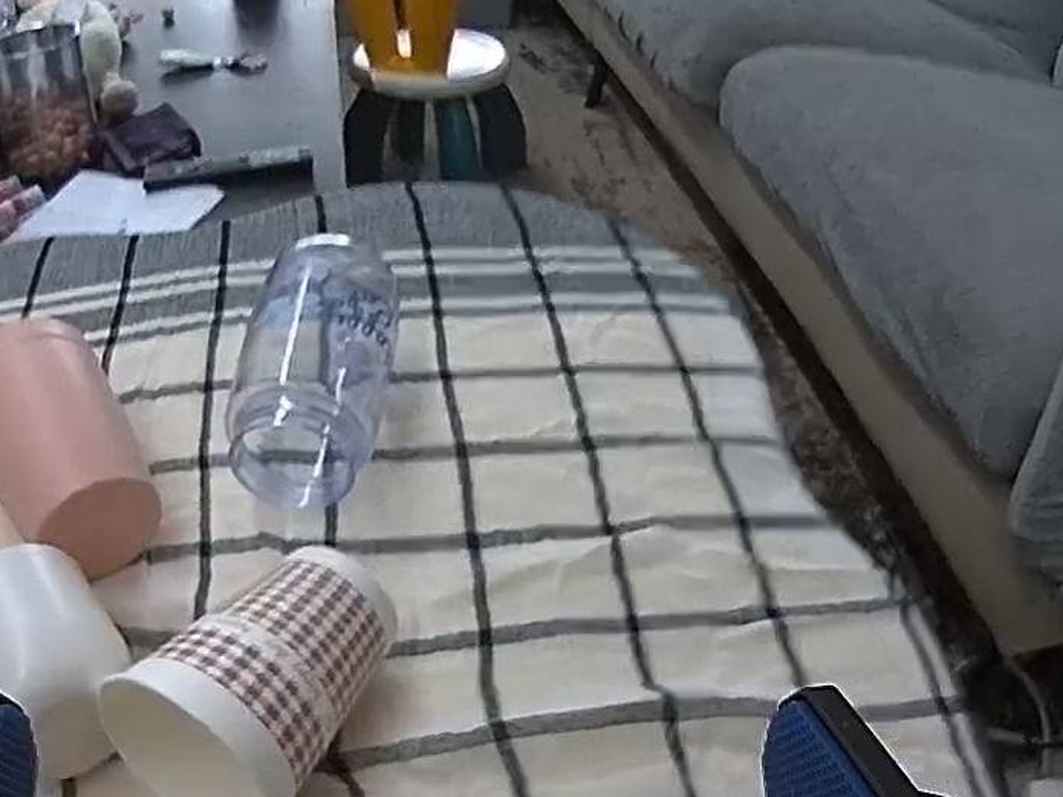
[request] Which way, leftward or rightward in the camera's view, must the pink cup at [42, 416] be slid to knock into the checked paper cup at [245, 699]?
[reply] Rightward
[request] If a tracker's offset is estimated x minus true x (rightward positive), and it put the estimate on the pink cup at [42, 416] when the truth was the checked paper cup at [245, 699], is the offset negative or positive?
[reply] Negative
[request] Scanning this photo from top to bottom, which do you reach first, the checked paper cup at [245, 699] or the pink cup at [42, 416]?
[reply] The pink cup
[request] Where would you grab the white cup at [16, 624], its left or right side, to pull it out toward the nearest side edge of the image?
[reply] Left
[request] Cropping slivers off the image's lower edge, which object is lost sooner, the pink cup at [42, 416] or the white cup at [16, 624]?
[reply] The white cup
